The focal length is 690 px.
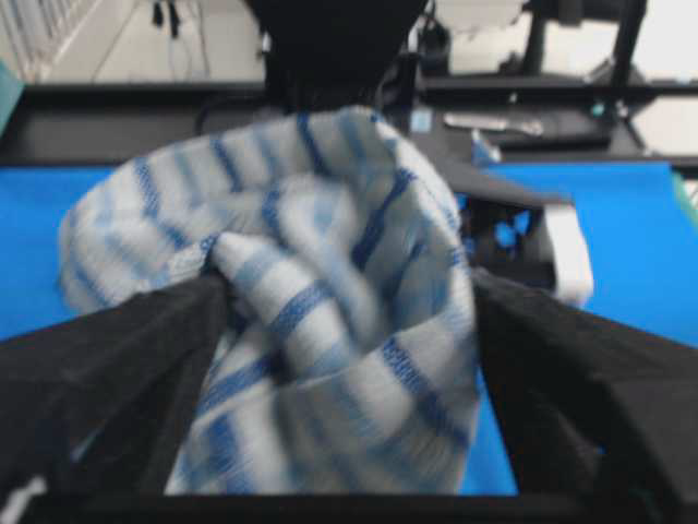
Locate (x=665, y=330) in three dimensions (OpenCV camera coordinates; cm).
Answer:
(24.8, 5.5, 52.0)

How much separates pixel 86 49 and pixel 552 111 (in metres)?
1.974

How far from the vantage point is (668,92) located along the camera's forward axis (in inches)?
32.56

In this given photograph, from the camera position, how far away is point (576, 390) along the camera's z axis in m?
0.100

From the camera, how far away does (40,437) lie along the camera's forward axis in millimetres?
89

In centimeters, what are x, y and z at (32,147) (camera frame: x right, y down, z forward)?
(-32.7, -11.7, 74.2)

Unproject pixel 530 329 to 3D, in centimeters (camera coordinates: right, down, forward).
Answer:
(3.3, 1.2, 11.8)

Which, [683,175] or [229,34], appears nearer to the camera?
[683,175]

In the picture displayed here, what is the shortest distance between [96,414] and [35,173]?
660 mm

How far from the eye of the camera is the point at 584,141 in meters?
0.748

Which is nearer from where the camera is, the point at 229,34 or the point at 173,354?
the point at 173,354

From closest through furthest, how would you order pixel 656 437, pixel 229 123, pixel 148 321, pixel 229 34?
pixel 656 437
pixel 148 321
pixel 229 123
pixel 229 34

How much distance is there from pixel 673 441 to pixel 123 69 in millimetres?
2339

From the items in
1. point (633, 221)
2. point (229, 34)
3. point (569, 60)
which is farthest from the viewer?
point (569, 60)

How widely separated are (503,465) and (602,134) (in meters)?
0.455

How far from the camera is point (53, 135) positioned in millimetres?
762

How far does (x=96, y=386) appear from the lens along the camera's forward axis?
9.8cm

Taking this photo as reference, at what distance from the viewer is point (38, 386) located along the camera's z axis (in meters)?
0.092

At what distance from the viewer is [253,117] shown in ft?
2.565

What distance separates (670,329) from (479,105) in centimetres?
38.7

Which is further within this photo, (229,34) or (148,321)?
(229,34)

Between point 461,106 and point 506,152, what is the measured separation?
119 millimetres

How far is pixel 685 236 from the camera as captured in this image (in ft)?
1.992
